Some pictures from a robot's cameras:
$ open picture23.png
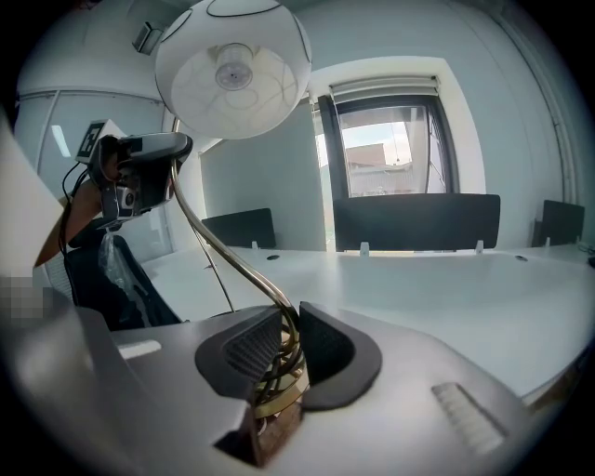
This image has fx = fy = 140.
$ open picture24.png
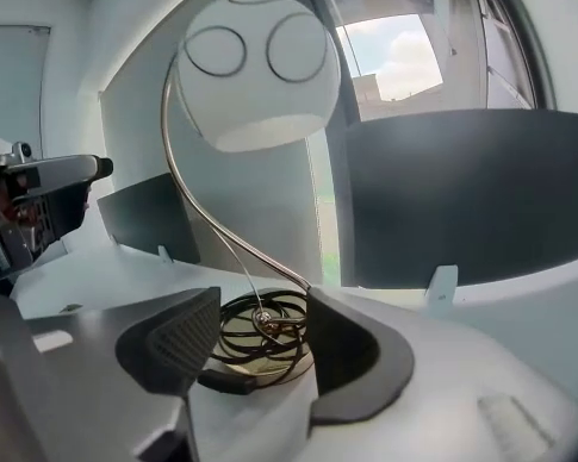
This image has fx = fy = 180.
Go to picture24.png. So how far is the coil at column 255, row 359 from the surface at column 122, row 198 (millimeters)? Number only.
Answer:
651
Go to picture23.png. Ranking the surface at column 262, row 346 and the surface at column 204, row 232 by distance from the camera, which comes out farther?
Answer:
surface at column 204, row 232
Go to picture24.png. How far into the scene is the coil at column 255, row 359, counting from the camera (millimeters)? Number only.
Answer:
184
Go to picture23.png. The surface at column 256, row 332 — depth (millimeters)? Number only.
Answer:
72
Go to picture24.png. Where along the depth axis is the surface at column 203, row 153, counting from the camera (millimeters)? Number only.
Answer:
486
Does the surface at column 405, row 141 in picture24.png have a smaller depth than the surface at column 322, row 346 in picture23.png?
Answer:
no
